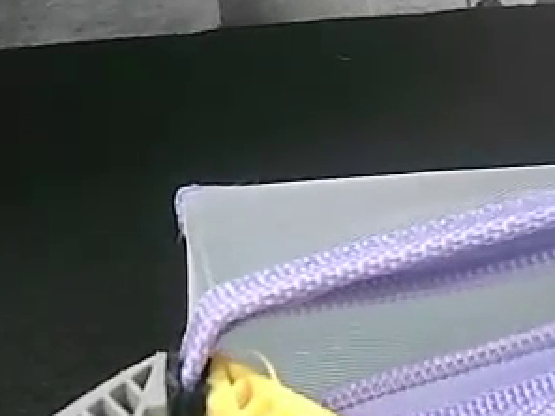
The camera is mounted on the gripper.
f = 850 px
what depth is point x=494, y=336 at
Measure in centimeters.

Estimated at 15.8 centimeters.

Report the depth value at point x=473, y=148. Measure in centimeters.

38.9 centimeters, roughly.

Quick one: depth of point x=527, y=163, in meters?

Roughly 0.380 meters.

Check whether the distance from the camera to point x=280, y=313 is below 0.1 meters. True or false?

False

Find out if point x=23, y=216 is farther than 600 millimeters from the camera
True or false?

False

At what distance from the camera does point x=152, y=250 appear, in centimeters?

About 34.1 centimeters.

